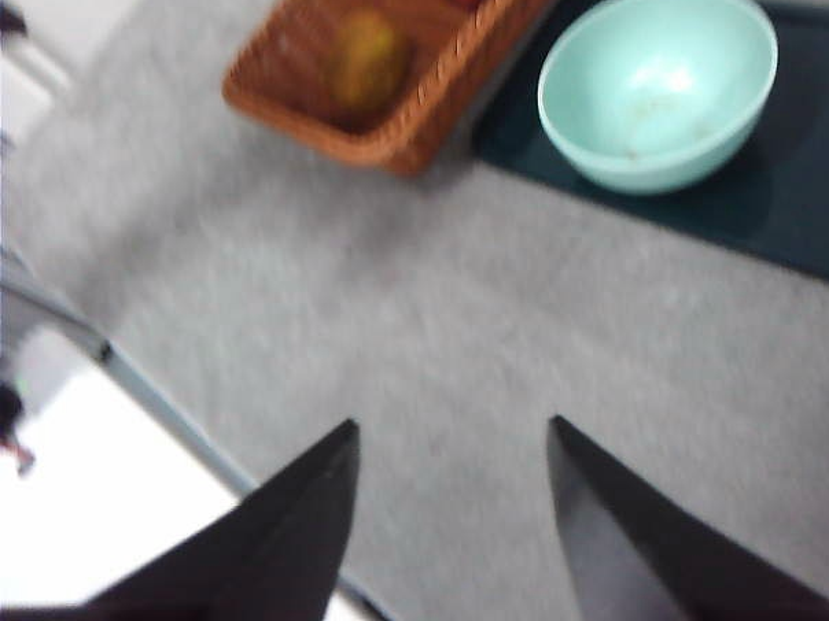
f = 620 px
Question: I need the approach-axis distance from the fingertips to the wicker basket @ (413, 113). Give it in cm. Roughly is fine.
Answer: 29cm

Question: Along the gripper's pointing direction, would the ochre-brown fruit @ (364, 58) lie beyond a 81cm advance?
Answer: nope

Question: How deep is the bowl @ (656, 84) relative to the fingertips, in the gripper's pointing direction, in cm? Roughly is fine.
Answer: 30cm

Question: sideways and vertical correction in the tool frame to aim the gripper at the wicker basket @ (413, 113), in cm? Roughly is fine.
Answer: 2cm to the left, 4cm up

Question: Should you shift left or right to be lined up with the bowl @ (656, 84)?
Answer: right

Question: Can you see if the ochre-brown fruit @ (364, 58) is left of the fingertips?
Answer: yep

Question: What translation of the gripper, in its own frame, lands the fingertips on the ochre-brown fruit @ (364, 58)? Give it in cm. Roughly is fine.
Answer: 6cm to the left, 7cm up, 36cm forward

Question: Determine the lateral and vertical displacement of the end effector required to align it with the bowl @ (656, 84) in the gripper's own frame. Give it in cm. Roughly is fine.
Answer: 13cm to the right, 5cm up

